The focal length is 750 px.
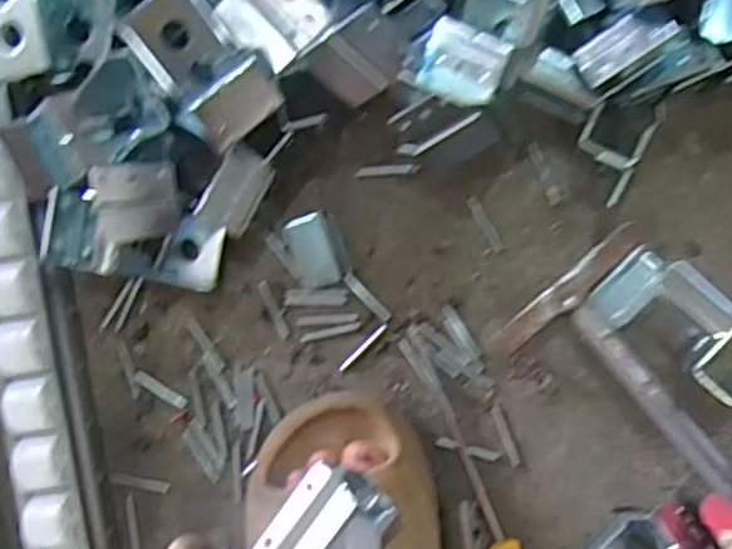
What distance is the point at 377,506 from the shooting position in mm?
388

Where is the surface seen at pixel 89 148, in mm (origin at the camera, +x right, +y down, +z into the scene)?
(-157, -71, 437)

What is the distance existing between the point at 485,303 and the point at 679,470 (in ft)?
0.504

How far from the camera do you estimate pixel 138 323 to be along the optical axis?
48.8 centimetres

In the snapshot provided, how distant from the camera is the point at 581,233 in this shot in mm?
447

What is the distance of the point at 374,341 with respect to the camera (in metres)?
0.466

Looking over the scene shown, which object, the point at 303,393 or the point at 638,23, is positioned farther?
the point at 303,393

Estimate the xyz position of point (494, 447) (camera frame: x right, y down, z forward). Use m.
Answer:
(0.078, 0.106, 0.451)

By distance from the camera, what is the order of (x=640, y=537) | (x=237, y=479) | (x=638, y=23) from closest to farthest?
(x=638, y=23) < (x=640, y=537) < (x=237, y=479)

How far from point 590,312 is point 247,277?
213mm

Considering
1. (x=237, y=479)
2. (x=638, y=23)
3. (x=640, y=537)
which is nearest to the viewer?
(x=638, y=23)

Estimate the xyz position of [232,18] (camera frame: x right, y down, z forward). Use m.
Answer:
(-0.070, -0.135, 0.406)

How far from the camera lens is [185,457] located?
0.484 m

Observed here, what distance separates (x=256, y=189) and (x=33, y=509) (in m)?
0.239

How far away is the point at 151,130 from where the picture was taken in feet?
1.347

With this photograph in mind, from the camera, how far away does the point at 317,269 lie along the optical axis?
469 mm

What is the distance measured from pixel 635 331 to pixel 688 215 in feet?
0.246

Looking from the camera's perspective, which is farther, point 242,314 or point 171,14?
point 242,314

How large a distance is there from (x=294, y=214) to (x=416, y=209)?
0.255 feet

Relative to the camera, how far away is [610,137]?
0.444m

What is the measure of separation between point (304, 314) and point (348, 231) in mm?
59

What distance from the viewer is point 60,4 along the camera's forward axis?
43.7 centimetres

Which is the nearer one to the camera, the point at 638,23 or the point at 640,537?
the point at 638,23
